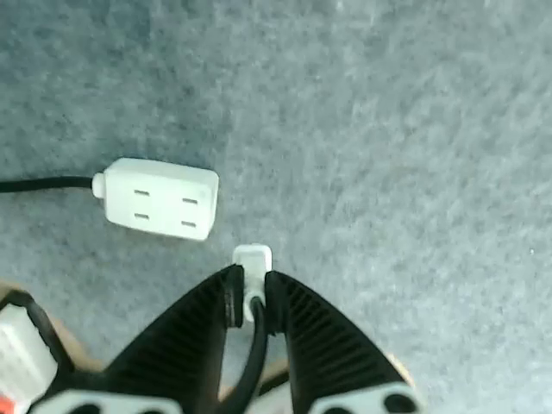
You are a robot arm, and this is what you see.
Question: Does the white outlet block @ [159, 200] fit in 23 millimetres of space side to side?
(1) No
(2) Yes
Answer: (1) No

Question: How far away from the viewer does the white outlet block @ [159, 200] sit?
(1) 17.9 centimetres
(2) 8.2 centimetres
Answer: (1) 17.9 centimetres

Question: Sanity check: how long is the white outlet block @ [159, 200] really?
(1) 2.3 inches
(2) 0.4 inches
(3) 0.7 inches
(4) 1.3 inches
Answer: (1) 2.3 inches

